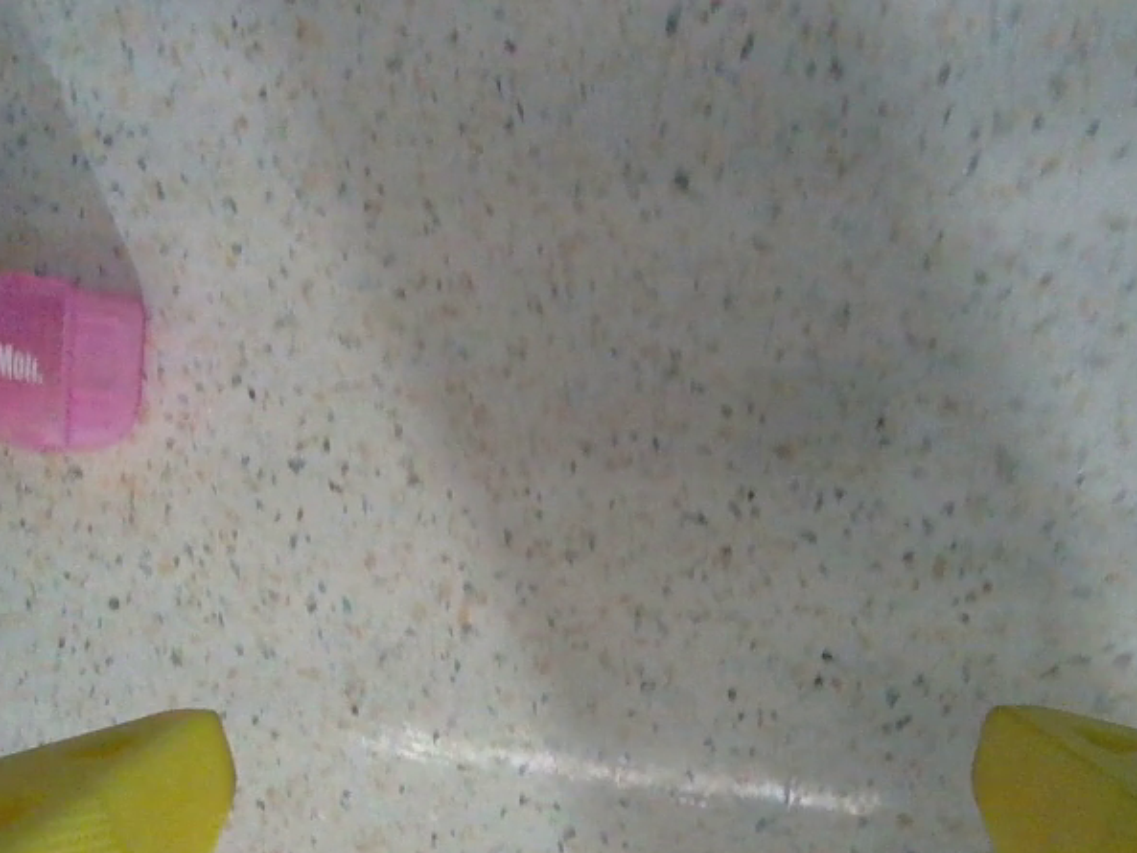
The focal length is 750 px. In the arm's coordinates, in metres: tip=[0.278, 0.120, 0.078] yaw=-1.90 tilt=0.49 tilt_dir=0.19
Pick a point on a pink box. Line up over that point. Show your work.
Pink box: pixel (56, 345)
Spot straight below the gripper: (682, 620)
Gap right in the picture ~ -0.136 m
Gap up in the picture ~ 0.061 m
Picture right, in the arm's axes = (cos(yaw), sin(yaw)) = (cos(-1.90), sin(-1.90)) = (-0.323, -0.946)
Picture up, in the arm's axes = (-sin(yaw), cos(yaw)) = (0.946, -0.323)
Move = gap right * picture right + gap up * picture up = -0.136 * (-0.323, -0.946) + 0.061 * (0.946, -0.323) = (0.102, 0.109) m
New position = tip + move = (0.278, 0.120) + (0.102, 0.109) = (0.380, 0.229) m
Distance to move = sqrt(0.102**2 + 0.109**2) = 0.149 m
Lined up to begin with (within 0.02 m)? 0.149 >= 0.02, so no
